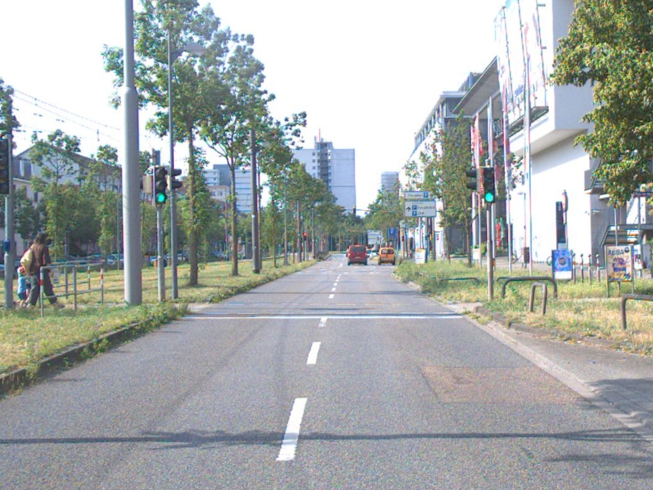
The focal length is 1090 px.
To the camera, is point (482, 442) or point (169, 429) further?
point (169, 429)

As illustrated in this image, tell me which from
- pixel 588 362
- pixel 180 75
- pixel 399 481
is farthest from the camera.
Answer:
pixel 180 75

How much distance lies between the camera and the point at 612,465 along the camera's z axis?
24.8ft

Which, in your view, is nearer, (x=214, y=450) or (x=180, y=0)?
(x=214, y=450)

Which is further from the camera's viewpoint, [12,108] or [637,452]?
[12,108]

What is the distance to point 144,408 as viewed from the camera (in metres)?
10.3

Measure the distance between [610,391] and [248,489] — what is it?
5220 millimetres

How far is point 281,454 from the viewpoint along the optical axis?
7.97 m

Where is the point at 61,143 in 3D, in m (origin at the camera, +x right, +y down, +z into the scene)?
(-14.54, -5.35, 61.63)

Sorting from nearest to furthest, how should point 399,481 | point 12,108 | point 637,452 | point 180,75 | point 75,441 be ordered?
point 399,481
point 637,452
point 75,441
point 180,75
point 12,108

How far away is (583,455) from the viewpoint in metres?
7.85

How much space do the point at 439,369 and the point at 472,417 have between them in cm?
347

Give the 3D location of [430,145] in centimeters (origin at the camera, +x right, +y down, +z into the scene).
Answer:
(586, -531, 6073)

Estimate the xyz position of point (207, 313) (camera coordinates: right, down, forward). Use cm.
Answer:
(-257, 142, 2420)

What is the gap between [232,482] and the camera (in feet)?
23.5

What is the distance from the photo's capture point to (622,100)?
60.3ft

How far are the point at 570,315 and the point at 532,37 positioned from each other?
5621 cm

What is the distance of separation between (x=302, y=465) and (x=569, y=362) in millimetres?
6601

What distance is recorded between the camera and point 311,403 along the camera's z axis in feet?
34.4

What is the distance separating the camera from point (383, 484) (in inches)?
274

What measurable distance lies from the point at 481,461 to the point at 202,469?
196 centimetres

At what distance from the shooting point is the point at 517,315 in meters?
19.5

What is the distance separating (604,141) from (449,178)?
131ft
